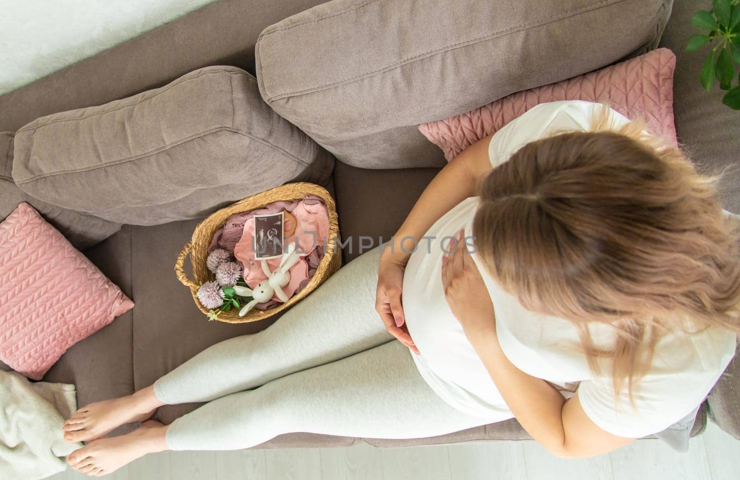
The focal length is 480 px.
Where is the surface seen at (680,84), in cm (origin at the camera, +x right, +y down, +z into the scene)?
(63, -31, 98)

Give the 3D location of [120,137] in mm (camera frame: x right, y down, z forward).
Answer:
(-638, -262, 1210)

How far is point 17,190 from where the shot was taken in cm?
140

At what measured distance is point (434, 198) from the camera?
1000 mm

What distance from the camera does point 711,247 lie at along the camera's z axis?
1.84ft

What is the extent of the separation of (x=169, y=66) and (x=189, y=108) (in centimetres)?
30

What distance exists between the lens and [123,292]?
1.60 meters

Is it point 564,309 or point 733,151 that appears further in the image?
point 733,151

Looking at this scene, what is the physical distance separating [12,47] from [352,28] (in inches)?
46.9

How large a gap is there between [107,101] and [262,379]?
0.94 metres

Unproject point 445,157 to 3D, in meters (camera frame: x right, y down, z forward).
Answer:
(0.19, -0.20, 1.18)

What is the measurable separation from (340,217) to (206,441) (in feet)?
2.37

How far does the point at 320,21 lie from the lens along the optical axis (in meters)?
1.00

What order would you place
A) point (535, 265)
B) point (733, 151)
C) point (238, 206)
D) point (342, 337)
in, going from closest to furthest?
point (535, 265)
point (733, 151)
point (342, 337)
point (238, 206)

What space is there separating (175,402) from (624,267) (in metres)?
1.31

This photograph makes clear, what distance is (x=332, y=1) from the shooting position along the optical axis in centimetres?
102

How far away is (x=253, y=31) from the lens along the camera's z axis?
1234 mm

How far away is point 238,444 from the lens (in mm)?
1260

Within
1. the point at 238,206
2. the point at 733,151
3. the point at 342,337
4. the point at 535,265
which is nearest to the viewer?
the point at 535,265

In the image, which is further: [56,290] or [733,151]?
[56,290]

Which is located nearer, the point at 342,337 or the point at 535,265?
the point at 535,265

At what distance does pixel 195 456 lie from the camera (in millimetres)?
1797

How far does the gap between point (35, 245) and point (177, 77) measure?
66 cm
